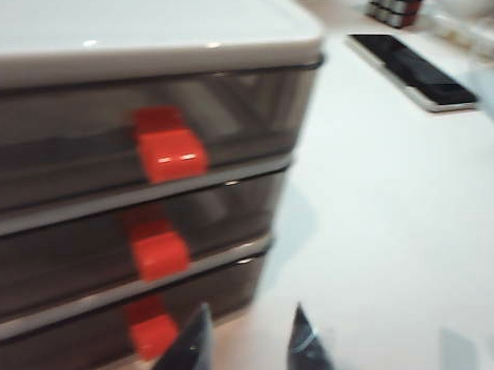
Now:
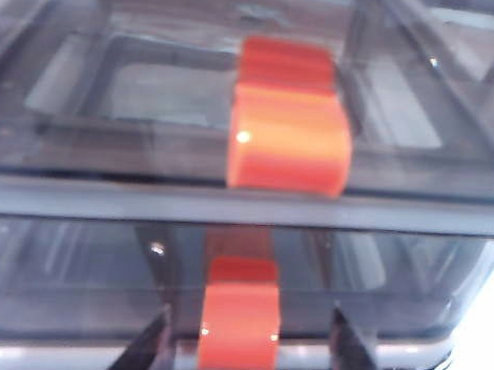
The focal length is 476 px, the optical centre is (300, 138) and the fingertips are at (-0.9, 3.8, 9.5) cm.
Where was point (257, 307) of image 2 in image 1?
[167, 243]
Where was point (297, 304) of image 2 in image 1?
[185, 238]
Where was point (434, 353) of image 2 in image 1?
[263, 242]
